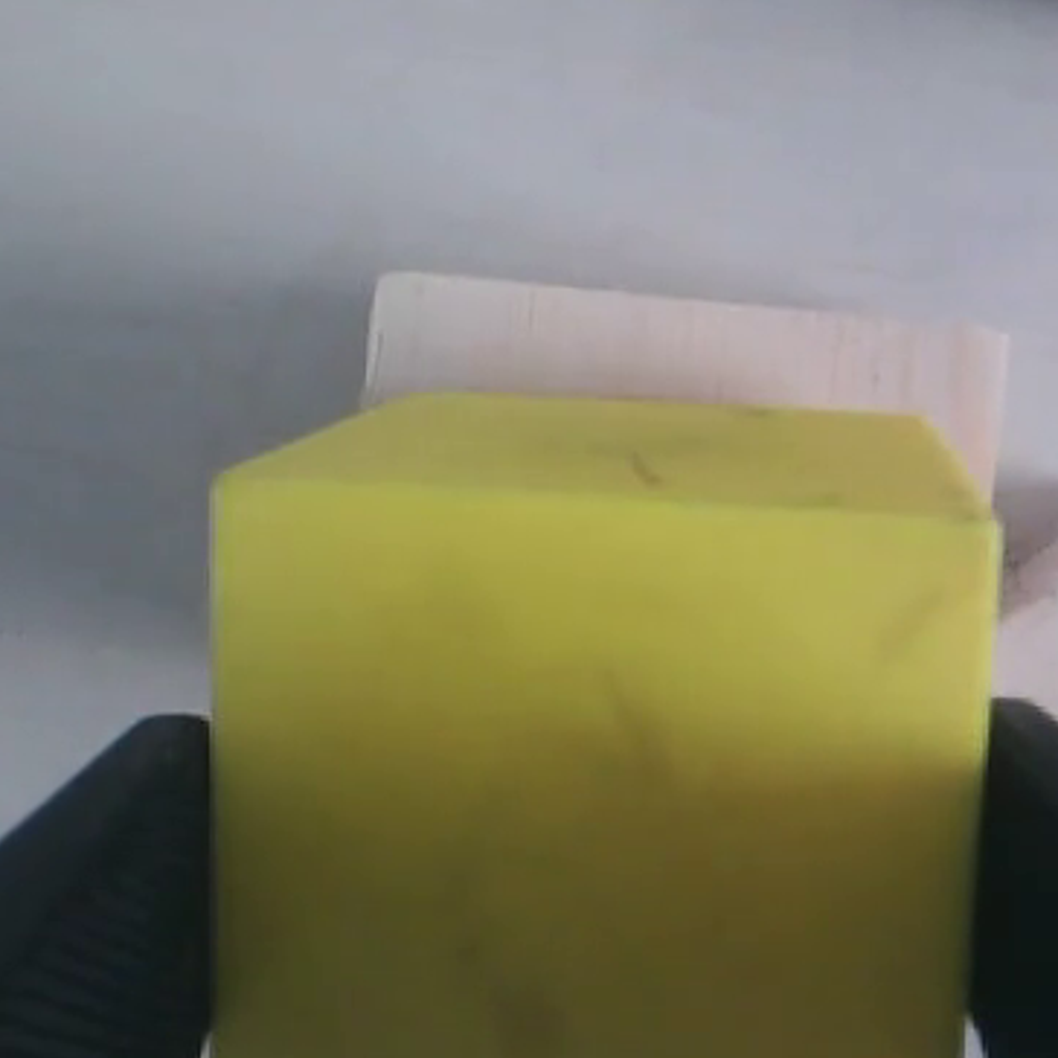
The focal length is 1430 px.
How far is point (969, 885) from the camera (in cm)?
10.0
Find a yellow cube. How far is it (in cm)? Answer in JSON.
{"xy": [603, 719], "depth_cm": 9.9}
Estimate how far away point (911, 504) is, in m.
0.10
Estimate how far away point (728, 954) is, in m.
0.08
